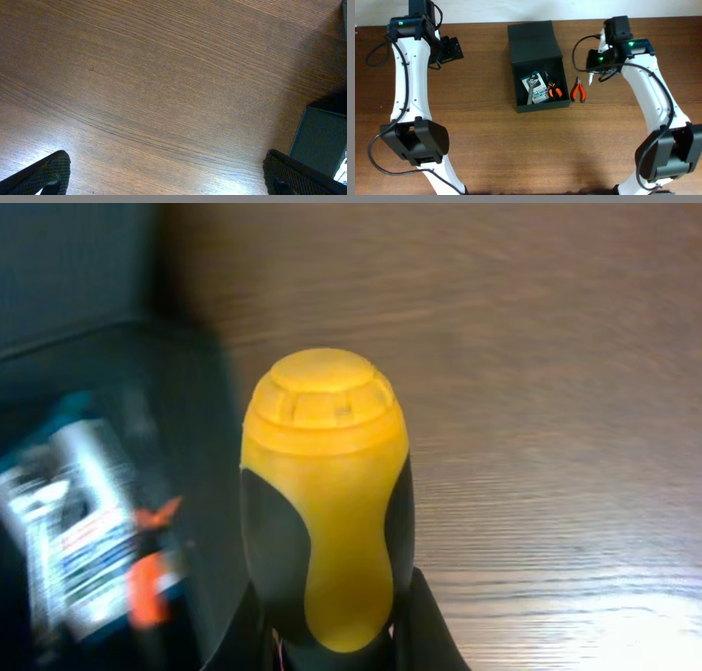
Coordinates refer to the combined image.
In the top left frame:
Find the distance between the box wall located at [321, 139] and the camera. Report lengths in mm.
Roughly 244 millimetres.
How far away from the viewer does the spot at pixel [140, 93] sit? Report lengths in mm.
Roughly 302 millimetres.
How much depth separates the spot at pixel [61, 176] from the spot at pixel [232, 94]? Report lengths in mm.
Roughly 220 millimetres.
